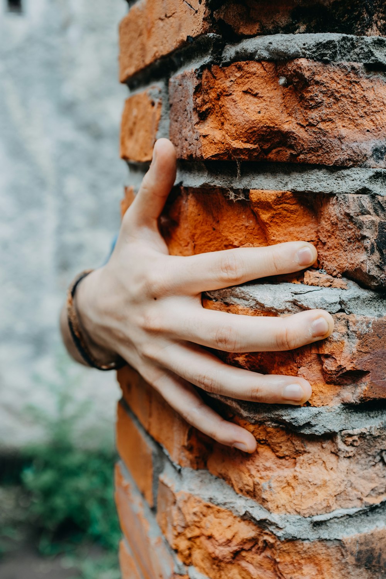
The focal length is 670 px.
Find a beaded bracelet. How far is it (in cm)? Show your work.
Location: (78, 333)
Edge pixels: (69, 286), (99, 369)
Apparent span = √((99 - 69)² + (369 - 286)²) = 88 px
True span ≈ 6.0 cm
Distance from the camera = focal length · true span / apparent span = 670 · 6.0 / 88 = 45.7 cm
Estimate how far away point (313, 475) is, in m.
0.316
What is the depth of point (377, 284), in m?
0.303
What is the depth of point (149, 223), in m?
0.370
